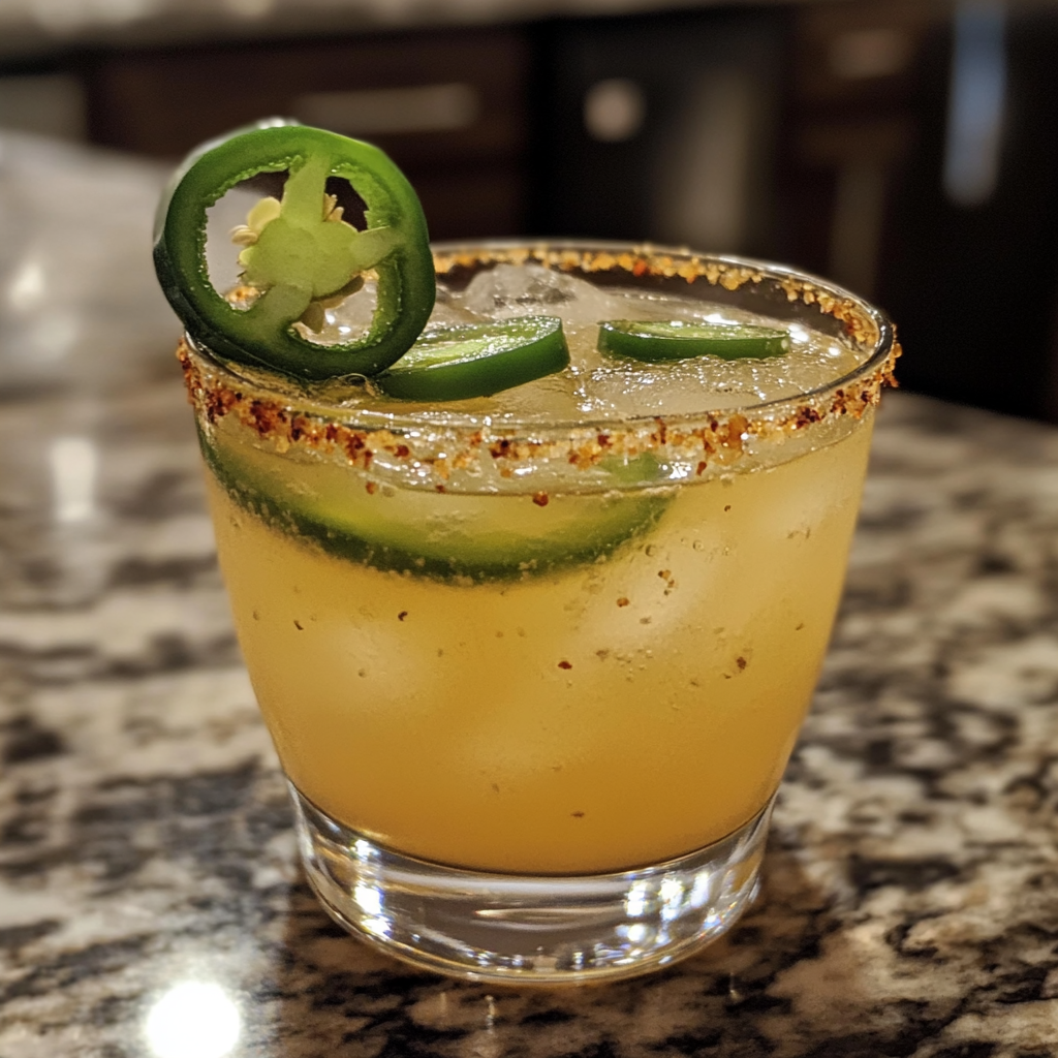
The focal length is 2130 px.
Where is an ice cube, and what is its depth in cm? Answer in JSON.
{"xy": [537, 294], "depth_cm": 30.2}
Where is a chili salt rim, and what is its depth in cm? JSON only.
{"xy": [568, 436], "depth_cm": 23.9}
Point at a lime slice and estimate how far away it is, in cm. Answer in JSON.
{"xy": [439, 517], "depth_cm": 24.8}
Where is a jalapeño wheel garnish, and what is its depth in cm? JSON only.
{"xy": [299, 252], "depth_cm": 25.6}
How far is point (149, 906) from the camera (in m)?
0.288
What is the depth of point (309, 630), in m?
0.265
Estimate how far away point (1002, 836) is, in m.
0.306
